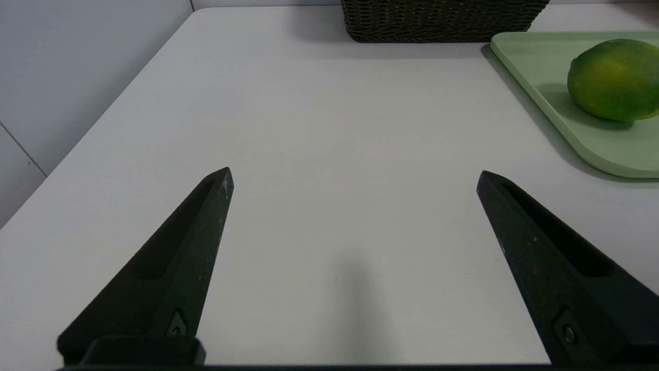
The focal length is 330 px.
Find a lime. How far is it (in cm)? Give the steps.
Location: (614, 79)
Edges: (612, 39), (612, 120)
Size in pixels = 120 − 39 = 81 px
Actual size ≈ 6.7 cm
Depth = focal length × actual size ÷ size in pixels = 330 × 6.7 ÷ 81 = 27.3 cm
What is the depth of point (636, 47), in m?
0.26
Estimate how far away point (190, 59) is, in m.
0.41
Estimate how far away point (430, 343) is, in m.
0.17
